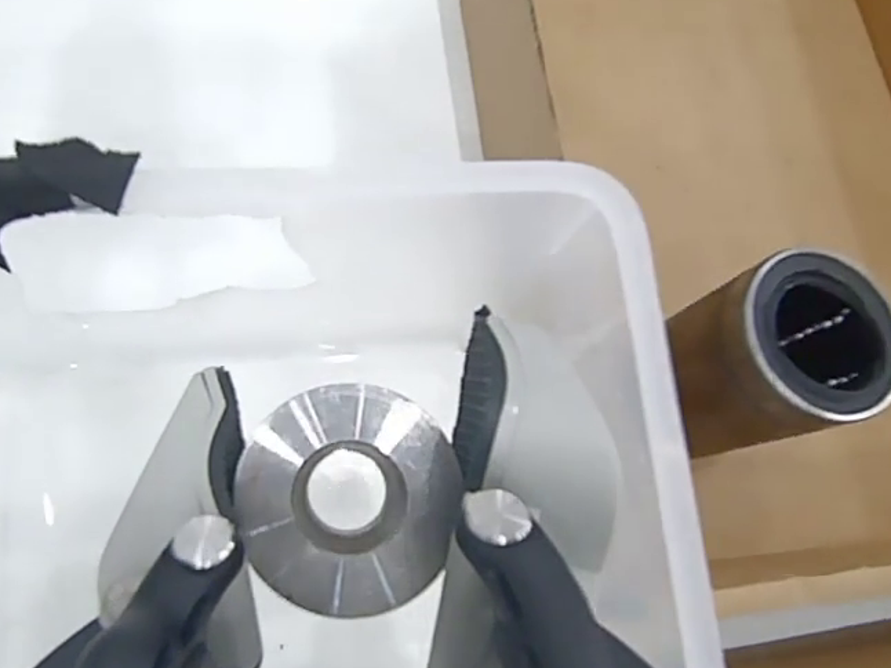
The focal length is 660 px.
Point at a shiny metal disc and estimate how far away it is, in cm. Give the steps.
Location: (351, 487)
Edge pixels: (348, 384), (348, 616)
Span in pixels = 616 - 384 = 232 px
Physical span ~ 3.9 cm
Distance = focal length * physical span / span in pixels = 660 * 3.9 / 232 = 11.1 cm
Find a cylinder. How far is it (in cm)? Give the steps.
Location: (779, 315)
Edge pixels: (765, 259), (805, 433)
Span in pixels = sqrt((805 - 765)**2 + (433 - 259)**2) = 179 px
Physical span ~ 4.9 cm
Distance = focal length * physical span / span in pixels = 660 * 4.9 / 179 = 18.1 cm
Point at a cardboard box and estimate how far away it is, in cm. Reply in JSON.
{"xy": [817, 6], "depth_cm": 30.0}
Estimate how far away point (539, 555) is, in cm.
8.5
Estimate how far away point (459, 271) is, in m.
0.192
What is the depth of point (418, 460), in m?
0.113
